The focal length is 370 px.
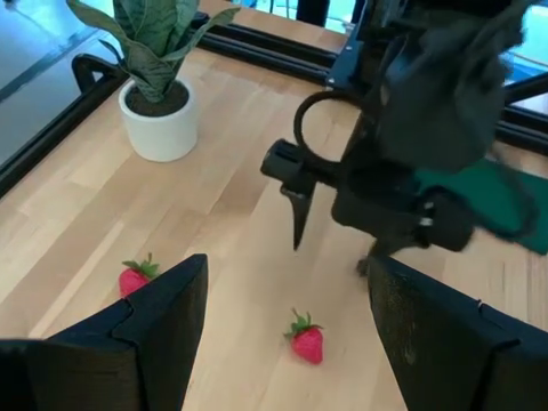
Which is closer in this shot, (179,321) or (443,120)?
(179,321)

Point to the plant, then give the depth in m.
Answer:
[155,69], 0.398 m

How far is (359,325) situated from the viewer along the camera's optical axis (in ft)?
1.280

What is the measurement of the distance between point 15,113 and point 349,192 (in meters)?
2.074

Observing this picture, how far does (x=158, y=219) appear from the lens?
441mm

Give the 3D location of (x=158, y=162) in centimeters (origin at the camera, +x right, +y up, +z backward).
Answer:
(-15.8, 5.8, -49.5)

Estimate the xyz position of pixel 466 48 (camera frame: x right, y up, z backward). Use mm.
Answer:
(102, 84, -203)

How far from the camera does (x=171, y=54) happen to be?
38.3 cm

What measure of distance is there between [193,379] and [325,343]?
135 mm

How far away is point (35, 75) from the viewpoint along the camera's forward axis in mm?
1959

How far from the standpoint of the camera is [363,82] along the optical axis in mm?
605

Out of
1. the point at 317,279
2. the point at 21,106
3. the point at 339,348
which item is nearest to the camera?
the point at 339,348

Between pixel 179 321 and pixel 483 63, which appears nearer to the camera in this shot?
pixel 179 321

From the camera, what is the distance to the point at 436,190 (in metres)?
0.317

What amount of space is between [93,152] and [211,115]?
0.587ft

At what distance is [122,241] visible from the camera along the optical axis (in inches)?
16.49

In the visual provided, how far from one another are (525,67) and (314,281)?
105.09 inches

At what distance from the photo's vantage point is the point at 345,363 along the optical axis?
36.5cm
